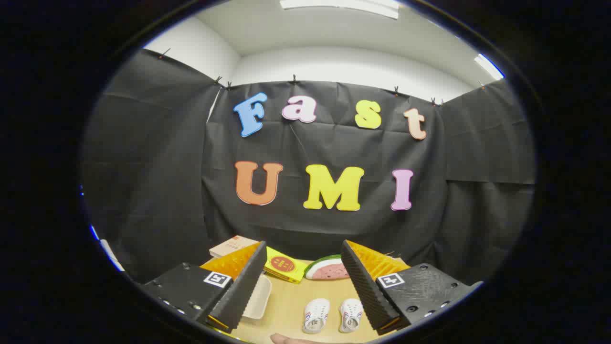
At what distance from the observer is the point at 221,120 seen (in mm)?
956

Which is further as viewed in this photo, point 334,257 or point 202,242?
point 202,242

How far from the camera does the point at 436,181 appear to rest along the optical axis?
2.473 ft

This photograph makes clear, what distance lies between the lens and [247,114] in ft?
3.104

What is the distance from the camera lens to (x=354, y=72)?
869mm

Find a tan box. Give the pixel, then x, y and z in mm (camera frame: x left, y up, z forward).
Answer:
[230, 245], at (409, -414, 639)

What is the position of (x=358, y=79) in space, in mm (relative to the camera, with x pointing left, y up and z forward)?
(-351, 803, 863)

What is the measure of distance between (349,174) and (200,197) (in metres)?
1.007

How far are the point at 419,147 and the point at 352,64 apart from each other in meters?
0.896

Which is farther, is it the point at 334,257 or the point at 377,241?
the point at 377,241

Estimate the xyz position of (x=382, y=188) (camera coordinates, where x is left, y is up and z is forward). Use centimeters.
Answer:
(-42.1, -8.4, 82.8)

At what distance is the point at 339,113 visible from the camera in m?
0.872

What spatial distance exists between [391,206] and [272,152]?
2.685ft

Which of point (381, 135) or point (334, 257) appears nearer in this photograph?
point (334, 257)

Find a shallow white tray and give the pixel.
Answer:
[258,298]

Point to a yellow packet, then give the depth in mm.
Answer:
[282, 264], 614 mm

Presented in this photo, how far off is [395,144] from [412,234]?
690 millimetres

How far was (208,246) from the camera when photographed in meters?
0.830

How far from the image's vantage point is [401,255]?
781 millimetres

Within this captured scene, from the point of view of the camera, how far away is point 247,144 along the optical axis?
0.948 metres

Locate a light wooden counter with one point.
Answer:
[296,306]
